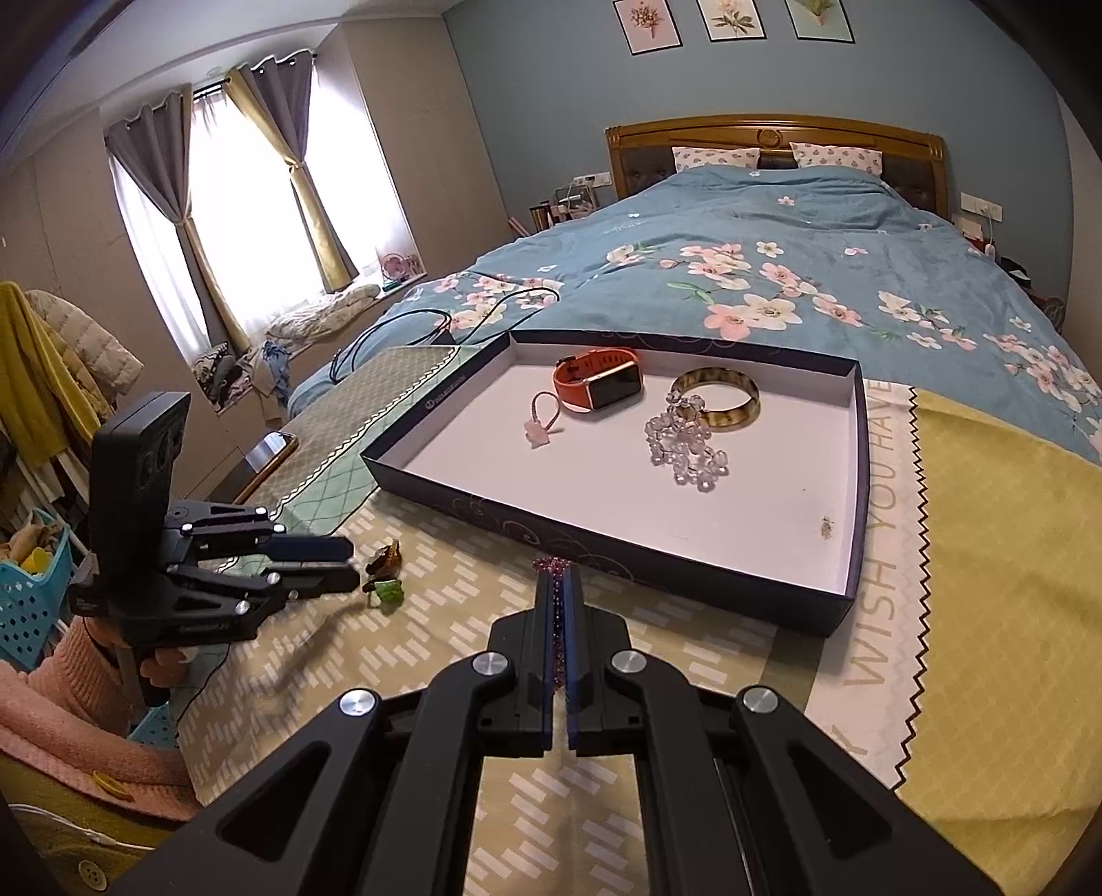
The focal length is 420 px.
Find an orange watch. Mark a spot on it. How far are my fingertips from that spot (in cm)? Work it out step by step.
Where the fingertips would meet: pixel (556, 594), depth ≈ 12.9 cm
Orange watch: pixel (591, 380), depth ≈ 28.2 cm
Forward = object depth - fingertip depth = 28.2 - 12.9 = 15.3 cm
Right of the fingertips ≈ 2.5 cm
Down from the fingertips ≈ -10.2 cm
Straight-line distance = sqrt(forward^2 + right^2 + down^2) = sqrt(15.3^2 + 2.5^2 + (-10.2)^2) = 18.6 cm
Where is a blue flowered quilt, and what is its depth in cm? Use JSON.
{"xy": [817, 259], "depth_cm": 68.5}
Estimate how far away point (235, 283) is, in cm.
167.7
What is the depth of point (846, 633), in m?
0.140
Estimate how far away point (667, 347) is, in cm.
30.3
